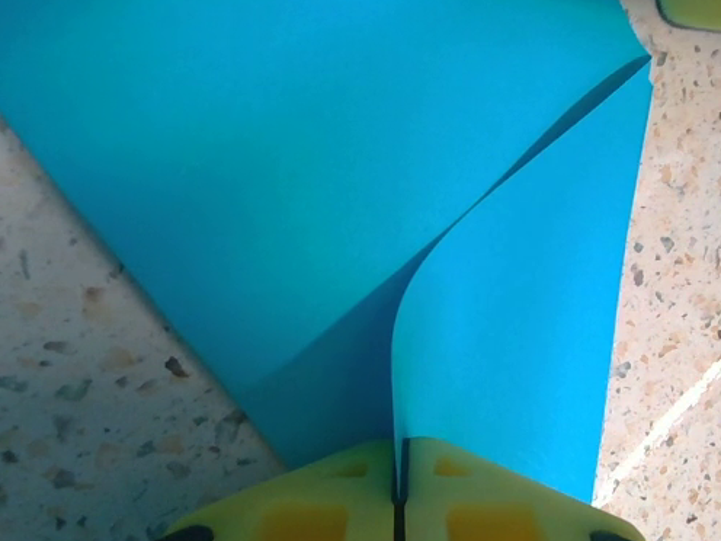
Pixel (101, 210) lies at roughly 7.6 centimeters from the camera.
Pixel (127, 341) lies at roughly 8.0 centimeters from the camera.
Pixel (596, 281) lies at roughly 10.4 centimeters from the camera.
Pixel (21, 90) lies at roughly 7.2 centimeters from the camera.
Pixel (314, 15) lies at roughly 8.3 centimeters from the camera.
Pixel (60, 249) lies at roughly 7.6 centimeters from the camera.
